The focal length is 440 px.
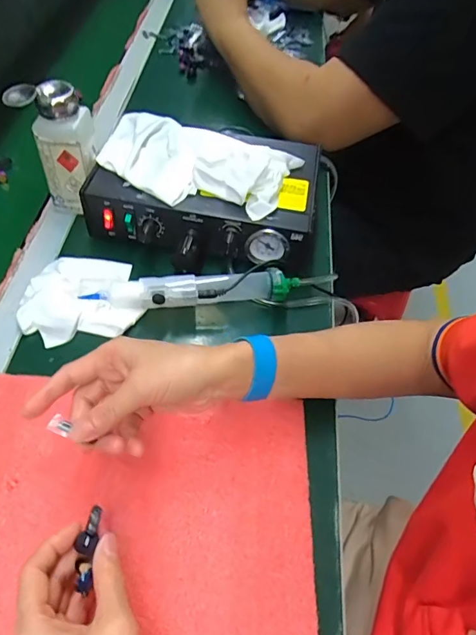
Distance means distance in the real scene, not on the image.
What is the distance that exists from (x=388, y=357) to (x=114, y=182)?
31.5 cm

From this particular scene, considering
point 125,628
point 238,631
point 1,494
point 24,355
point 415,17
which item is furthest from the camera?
point 415,17

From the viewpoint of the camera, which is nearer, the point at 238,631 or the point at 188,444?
the point at 238,631

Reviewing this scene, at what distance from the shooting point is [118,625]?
0.696 ft

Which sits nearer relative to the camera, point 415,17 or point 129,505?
point 129,505

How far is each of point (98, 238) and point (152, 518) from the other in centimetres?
30.7

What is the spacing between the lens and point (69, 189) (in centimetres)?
48.2

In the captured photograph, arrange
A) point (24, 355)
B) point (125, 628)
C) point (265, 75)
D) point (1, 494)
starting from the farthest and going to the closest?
point (265, 75) → point (24, 355) → point (1, 494) → point (125, 628)

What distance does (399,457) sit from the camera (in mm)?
606

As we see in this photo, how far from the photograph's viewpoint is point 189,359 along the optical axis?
283mm

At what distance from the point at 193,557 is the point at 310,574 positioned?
0.082 m

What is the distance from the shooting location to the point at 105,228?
46.5cm

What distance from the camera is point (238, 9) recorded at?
2.223ft

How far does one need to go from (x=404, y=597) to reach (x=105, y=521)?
218 mm

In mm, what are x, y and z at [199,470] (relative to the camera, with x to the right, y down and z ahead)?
(-30, 119, 329)

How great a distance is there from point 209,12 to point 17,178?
357mm

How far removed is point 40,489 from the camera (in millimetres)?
305

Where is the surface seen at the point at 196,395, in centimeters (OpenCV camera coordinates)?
(-2.8, 5.2, 28.7)

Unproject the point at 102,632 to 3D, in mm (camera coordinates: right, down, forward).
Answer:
(-70, 162, 206)

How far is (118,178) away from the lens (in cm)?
46.0

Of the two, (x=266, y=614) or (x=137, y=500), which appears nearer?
(x=266, y=614)

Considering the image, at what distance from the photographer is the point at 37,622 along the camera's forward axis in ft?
0.661

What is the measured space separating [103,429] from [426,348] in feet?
0.860
